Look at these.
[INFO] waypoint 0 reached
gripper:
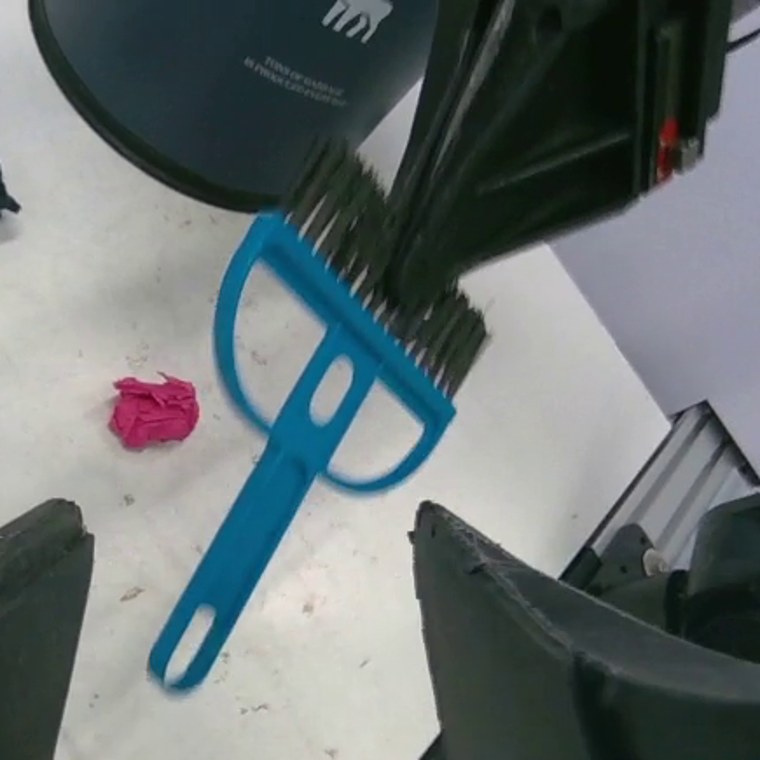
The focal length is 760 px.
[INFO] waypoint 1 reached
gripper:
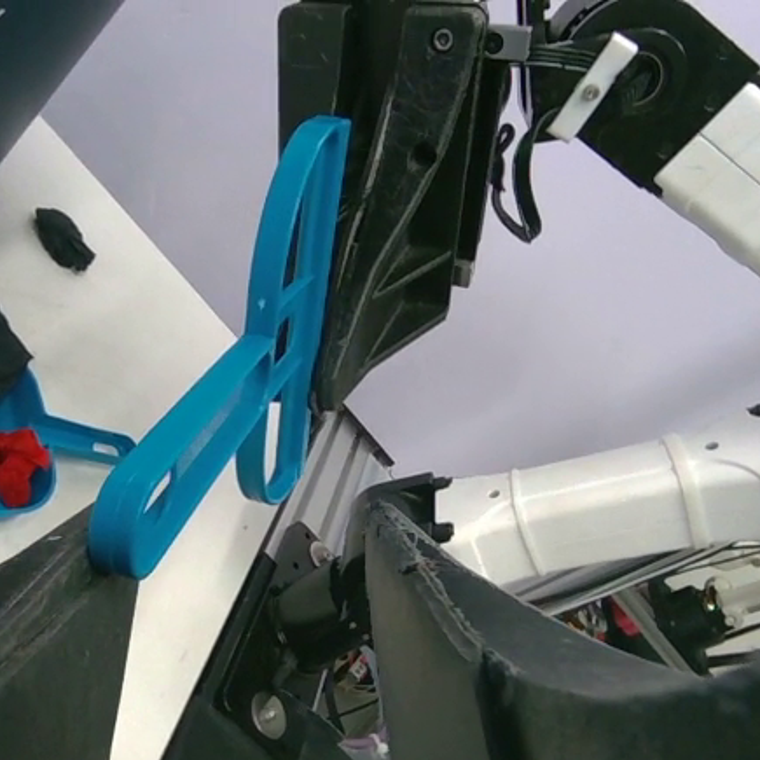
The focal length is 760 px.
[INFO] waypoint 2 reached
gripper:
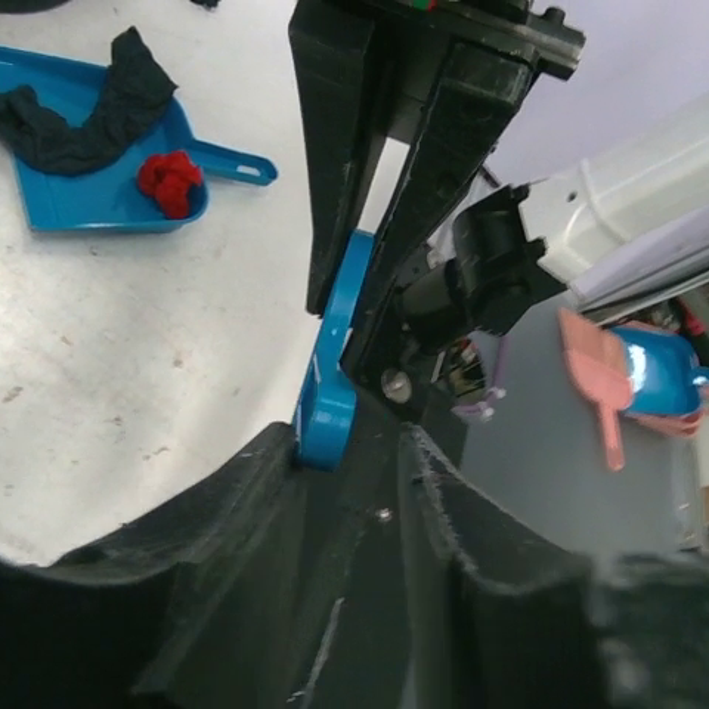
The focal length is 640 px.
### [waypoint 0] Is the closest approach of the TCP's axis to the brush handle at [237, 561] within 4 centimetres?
No.

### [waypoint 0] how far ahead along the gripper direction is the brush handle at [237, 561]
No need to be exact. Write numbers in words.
Three centimetres.

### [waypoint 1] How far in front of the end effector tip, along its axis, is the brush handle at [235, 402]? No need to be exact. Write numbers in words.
Two centimetres.

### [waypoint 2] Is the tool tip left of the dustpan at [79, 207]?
No.

